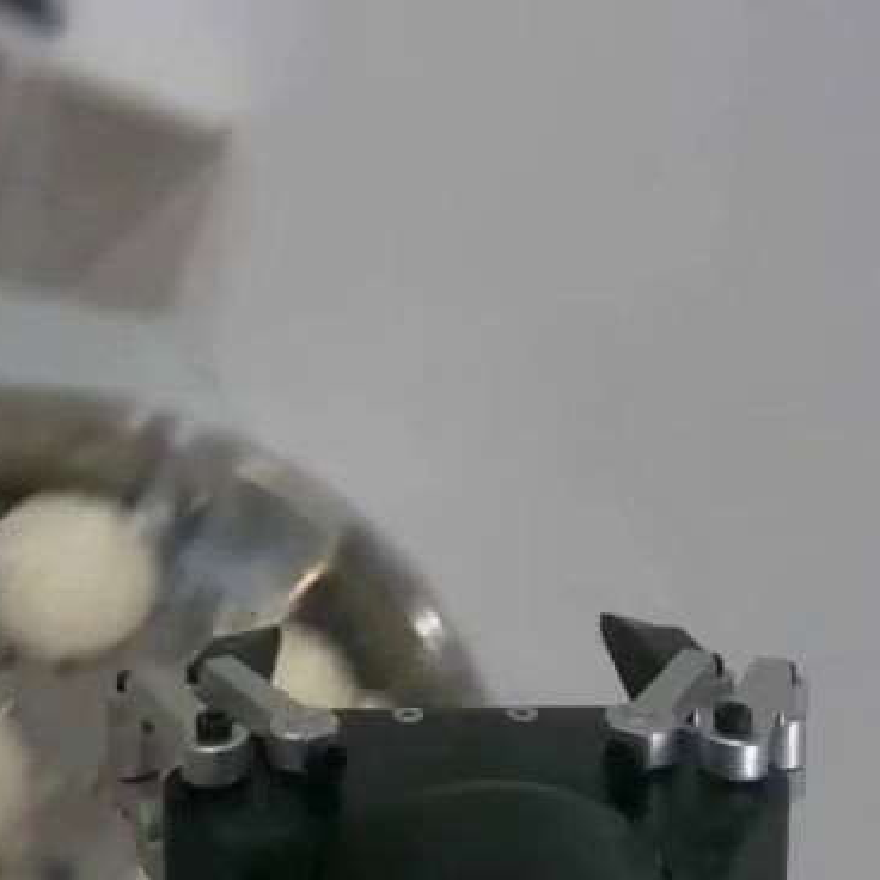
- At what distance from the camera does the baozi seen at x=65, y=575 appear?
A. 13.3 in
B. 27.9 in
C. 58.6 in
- A
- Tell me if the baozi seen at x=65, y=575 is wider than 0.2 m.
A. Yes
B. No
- B
